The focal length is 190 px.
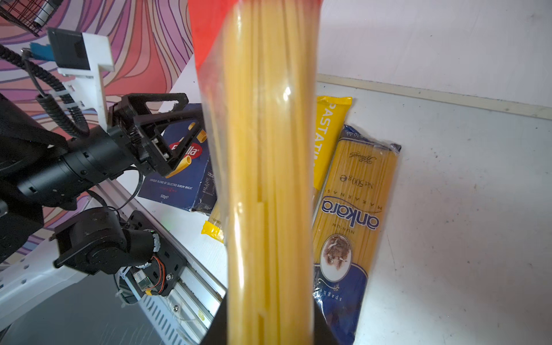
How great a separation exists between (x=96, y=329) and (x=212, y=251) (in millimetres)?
297

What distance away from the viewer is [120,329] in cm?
37.1

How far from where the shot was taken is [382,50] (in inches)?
11.08

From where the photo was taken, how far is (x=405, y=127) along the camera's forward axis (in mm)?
298

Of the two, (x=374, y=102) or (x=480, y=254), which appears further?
(x=374, y=102)

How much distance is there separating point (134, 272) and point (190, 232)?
138 millimetres

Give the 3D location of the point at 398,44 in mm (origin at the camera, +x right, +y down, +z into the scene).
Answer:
(191, -171, 275)

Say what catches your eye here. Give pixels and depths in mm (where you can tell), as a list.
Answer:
- gold-and-navy bag (352,203): 268 mm
- red-ended bag (269,149)

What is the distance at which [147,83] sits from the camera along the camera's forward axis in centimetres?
57.8

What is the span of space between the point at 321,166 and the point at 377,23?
224 mm

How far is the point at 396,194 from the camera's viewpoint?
27.5cm

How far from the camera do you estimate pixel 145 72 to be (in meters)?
0.564

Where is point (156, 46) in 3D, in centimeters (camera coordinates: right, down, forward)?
(-31.5, -34.3, 56.3)

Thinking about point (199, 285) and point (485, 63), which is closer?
point (485, 63)

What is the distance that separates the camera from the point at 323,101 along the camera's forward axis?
0.343 metres

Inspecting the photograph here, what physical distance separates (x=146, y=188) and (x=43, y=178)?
16.1 centimetres

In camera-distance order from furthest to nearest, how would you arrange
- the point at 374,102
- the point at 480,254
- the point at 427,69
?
1. the point at 374,102
2. the point at 427,69
3. the point at 480,254

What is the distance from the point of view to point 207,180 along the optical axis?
1.096ft
